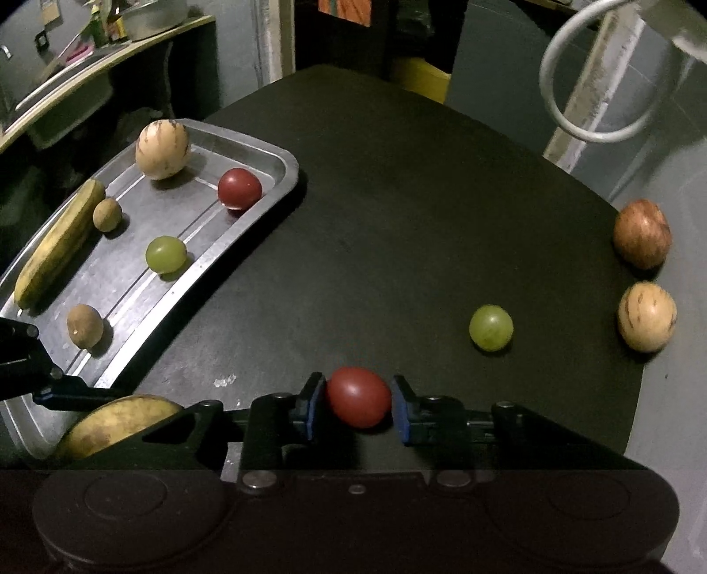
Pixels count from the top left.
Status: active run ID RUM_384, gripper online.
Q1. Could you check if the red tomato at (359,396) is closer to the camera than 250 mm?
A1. Yes

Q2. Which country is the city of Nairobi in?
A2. Nairobi is in Kenya.

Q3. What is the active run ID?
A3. The active run ID is RUM_384.

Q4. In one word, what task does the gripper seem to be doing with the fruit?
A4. Sorting

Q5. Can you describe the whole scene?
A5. A black gripper is reaching over a dark table with a small red fruit between its fingers. On the left is a metal tray holding several kinds of fruit, and a few more pieces of fruit sit on the right side of the table. A counter with a sink is visible in the background.

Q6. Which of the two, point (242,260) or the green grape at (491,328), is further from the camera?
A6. Point (242,260)

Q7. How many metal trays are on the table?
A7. There is one metal tray on the table.

